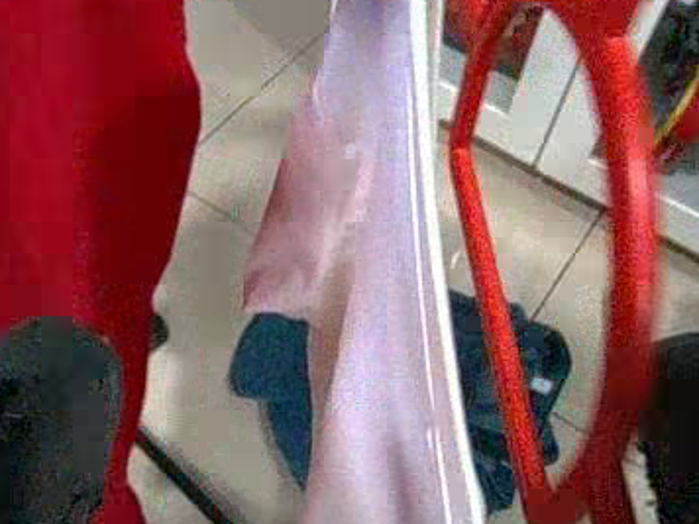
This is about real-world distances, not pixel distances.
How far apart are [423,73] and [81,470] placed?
0.511 feet

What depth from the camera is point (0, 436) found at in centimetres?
7.2

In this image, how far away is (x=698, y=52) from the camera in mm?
1057

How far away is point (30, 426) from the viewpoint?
7.6 centimetres

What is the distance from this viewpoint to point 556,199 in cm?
117.5

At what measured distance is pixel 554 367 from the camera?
981 mm

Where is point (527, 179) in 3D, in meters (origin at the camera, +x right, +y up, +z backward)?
(0.261, 0.120, -1.190)

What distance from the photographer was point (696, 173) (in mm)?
1107

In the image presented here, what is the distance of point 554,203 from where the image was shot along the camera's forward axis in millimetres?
1170

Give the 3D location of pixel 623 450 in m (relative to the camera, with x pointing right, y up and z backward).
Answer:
(0.035, -0.024, -0.101)

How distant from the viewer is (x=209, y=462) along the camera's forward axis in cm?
90.4

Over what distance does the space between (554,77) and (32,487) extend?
3.446ft

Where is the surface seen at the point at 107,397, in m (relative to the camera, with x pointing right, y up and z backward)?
(-0.029, -0.016, -0.092)

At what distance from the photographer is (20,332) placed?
0.087m
